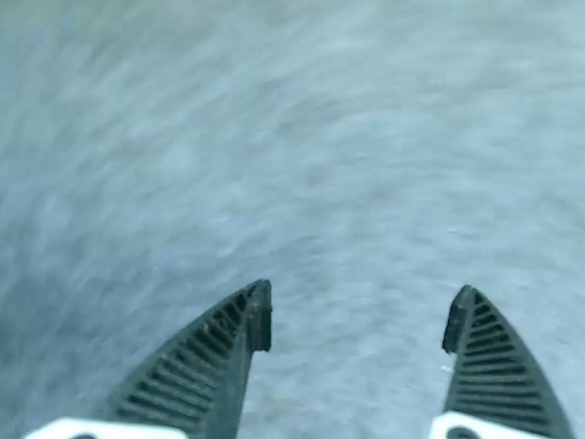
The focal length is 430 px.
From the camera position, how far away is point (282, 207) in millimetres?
192

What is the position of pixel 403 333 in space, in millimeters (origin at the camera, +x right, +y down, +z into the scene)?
(47, 48, 182)

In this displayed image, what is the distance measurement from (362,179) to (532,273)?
84 millimetres

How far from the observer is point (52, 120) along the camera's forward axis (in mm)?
200

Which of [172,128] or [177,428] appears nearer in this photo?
[177,428]

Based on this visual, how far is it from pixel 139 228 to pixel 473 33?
0.18 metres

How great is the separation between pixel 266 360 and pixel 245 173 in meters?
0.08

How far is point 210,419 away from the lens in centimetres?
8.3

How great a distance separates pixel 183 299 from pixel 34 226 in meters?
0.07

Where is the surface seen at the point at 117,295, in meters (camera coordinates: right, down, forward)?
(-0.073, 0.032, 0.185)

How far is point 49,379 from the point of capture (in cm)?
17.8

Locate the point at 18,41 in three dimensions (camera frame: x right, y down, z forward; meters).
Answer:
(-0.129, -0.084, 0.208)

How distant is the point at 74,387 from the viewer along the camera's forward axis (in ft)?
0.58

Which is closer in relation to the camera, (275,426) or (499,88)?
(275,426)

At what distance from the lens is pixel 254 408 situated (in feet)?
0.58

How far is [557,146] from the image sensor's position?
7.76 inches

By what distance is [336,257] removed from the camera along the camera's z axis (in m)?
0.19

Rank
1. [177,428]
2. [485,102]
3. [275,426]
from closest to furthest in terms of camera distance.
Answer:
[177,428] → [275,426] → [485,102]

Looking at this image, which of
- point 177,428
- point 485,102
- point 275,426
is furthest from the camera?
point 485,102

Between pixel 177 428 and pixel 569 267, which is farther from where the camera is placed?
pixel 569 267

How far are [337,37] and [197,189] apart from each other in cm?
9.8

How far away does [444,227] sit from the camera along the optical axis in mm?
191

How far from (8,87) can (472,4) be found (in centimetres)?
22.3
